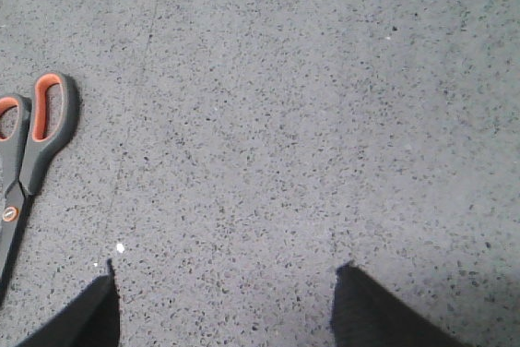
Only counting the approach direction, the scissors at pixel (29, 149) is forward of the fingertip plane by 21.5 centimetres.
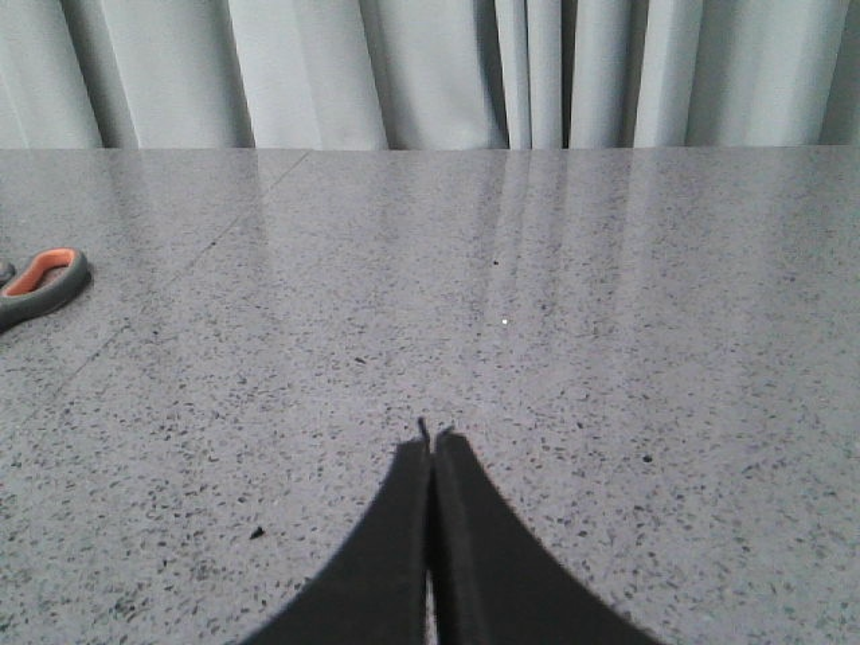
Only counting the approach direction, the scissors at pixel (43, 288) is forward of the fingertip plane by 23.0 centimetres.
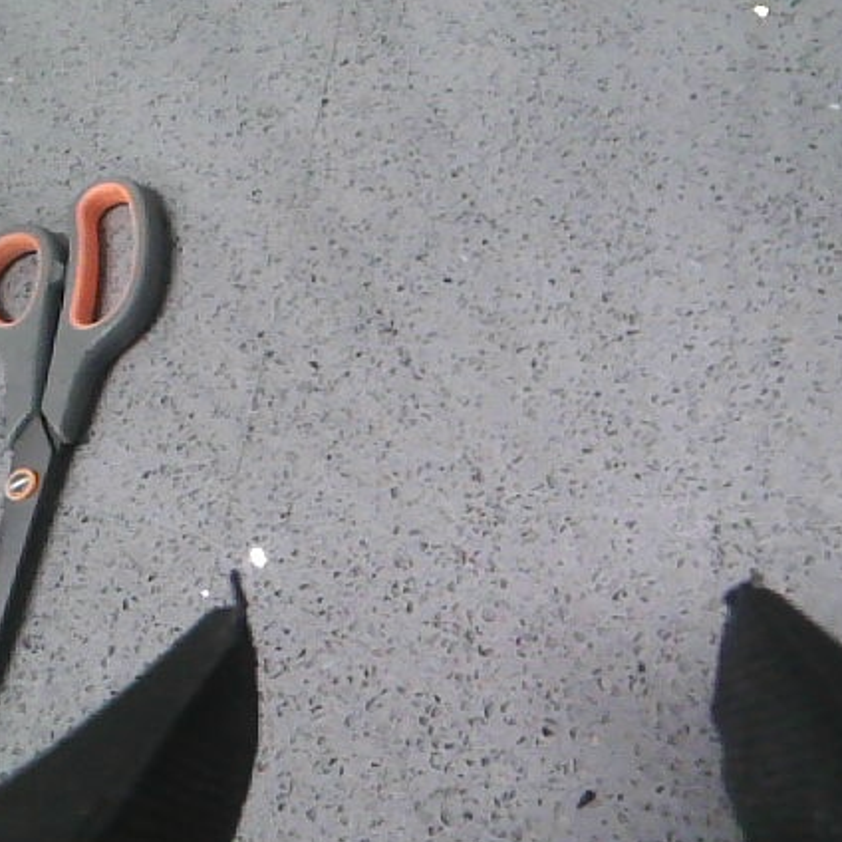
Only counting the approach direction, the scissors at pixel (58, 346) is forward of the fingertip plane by 21.5 centimetres.
